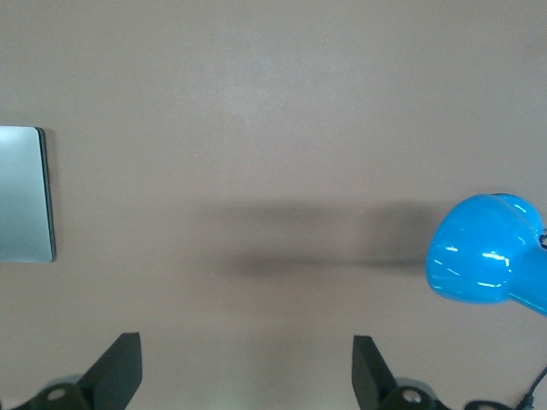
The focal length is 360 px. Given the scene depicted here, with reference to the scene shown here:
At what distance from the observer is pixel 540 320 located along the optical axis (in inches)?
23.09

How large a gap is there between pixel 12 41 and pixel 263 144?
1.274 feet

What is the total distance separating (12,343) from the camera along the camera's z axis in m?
0.607

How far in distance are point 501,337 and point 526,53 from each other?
1.468ft

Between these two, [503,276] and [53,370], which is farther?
[53,370]

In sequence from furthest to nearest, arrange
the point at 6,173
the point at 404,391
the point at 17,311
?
1. the point at 17,311
2. the point at 6,173
3. the point at 404,391

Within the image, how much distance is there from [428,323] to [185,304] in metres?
0.405

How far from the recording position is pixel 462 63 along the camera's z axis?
51.5cm

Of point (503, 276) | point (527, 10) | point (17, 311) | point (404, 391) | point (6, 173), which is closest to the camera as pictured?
point (404, 391)

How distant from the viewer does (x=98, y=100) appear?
531 millimetres

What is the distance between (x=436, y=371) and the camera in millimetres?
606

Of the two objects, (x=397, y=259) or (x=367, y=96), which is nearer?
(x=367, y=96)

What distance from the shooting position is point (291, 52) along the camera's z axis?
516 millimetres

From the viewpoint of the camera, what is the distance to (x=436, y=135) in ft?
1.753

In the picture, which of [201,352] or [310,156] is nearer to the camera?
[310,156]

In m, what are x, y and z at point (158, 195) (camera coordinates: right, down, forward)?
(-0.178, -0.015, 0.556)

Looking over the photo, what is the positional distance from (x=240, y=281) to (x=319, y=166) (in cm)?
22.2

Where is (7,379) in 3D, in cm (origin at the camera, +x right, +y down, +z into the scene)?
(-46.6, 30.7, 62.0)

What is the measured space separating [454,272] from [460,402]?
42.4cm

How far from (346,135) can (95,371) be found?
0.479 metres

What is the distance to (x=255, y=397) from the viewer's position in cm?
62.0

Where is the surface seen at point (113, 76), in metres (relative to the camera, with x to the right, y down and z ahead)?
(-0.233, -0.187, 0.525)

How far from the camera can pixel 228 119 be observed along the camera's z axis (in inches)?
21.01
